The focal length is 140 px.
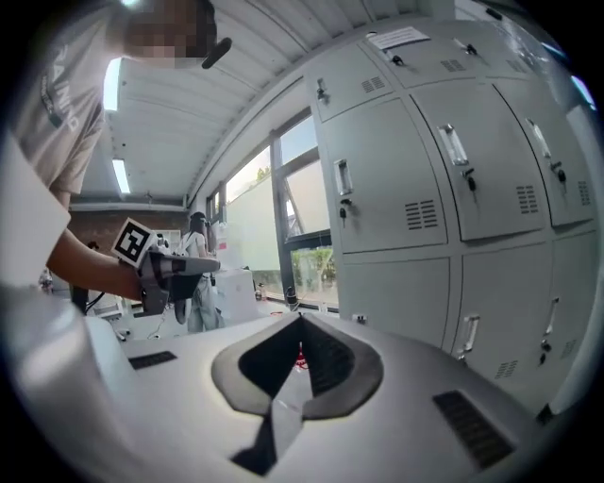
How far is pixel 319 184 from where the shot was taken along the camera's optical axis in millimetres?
1312

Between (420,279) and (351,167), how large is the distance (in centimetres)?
33.7

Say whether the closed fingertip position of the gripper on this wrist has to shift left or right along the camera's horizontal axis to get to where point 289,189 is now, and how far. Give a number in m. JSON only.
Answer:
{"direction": "left", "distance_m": 0.150}

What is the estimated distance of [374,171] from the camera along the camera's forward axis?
32.4 cm

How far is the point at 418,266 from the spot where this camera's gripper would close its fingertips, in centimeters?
31.7

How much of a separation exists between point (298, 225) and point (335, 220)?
109.6 cm

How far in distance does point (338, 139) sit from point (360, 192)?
0.194 meters

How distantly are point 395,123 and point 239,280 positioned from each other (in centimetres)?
140.2

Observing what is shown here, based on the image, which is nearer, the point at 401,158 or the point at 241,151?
the point at 401,158

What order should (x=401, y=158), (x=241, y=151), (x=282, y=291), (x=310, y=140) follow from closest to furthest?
(x=401, y=158)
(x=310, y=140)
(x=282, y=291)
(x=241, y=151)

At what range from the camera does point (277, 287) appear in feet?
5.553

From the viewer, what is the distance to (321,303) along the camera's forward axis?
4.091 ft

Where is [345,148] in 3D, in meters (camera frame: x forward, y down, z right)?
(0.366, -0.276, 0.125)

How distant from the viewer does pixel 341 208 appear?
0.353m

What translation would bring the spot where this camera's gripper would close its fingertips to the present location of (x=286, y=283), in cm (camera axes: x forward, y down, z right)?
(139.3, 38.6, -17.4)

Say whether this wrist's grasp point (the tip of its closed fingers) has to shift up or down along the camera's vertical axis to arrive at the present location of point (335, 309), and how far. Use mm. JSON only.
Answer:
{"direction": "down", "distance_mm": 547}

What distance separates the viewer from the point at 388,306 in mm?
313

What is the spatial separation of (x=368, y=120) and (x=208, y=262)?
54.1 centimetres

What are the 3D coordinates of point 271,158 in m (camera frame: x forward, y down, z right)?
(1.575, -1.037, -0.390)

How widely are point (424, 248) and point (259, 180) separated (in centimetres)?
203.4

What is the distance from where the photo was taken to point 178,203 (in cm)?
318.7

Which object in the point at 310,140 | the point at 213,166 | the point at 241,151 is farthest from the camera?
the point at 213,166

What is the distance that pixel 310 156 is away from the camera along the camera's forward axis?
51.13 inches

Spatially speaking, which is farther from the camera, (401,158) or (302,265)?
(302,265)

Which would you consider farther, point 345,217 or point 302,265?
point 302,265

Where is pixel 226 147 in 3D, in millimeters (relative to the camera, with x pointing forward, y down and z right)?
(1824, -1483, -1200)

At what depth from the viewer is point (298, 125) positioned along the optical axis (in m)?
1.433
